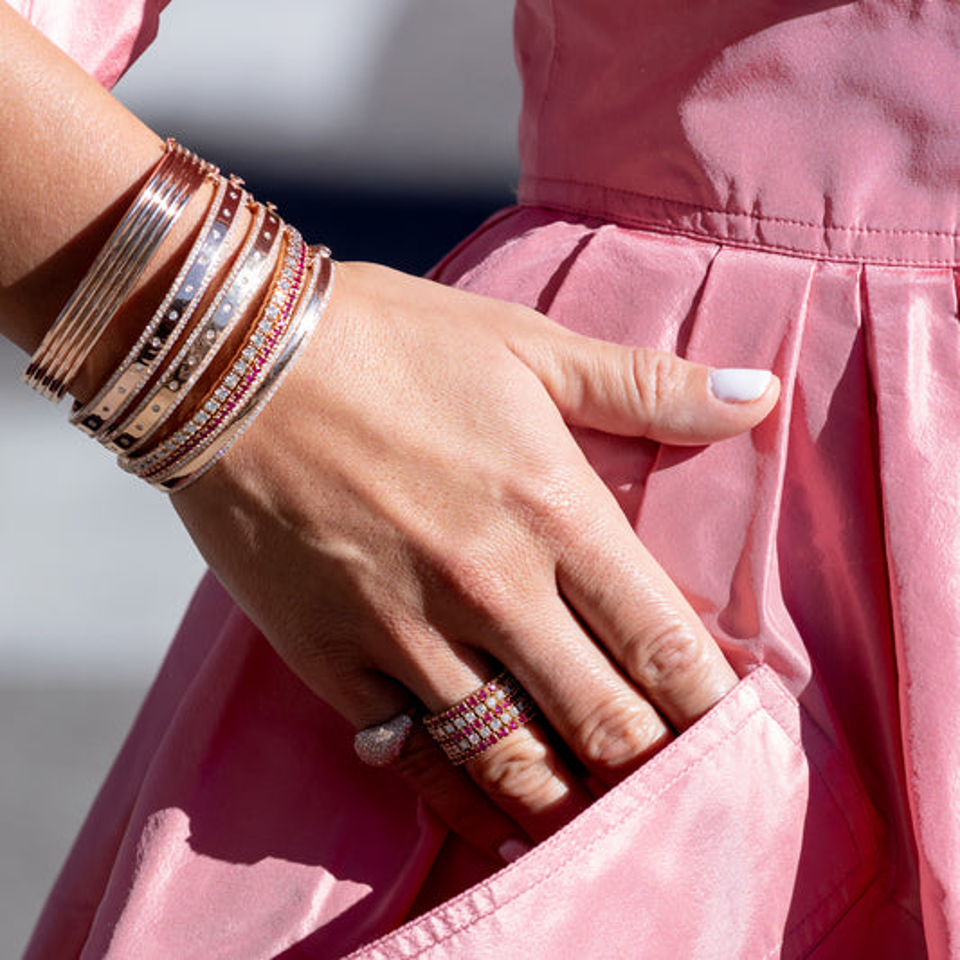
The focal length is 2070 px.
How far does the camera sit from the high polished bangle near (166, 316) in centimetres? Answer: 42.2 centimeters
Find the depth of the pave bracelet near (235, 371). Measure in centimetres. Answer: 42.3 centimeters
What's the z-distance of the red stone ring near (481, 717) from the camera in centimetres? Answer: 43.1 centimeters
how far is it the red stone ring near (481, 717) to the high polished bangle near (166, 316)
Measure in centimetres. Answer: 10.5 centimeters
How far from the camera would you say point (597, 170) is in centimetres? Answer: 48.0 centimeters
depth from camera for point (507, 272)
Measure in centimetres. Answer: 48.1 centimeters
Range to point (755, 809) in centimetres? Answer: 41.6 centimeters
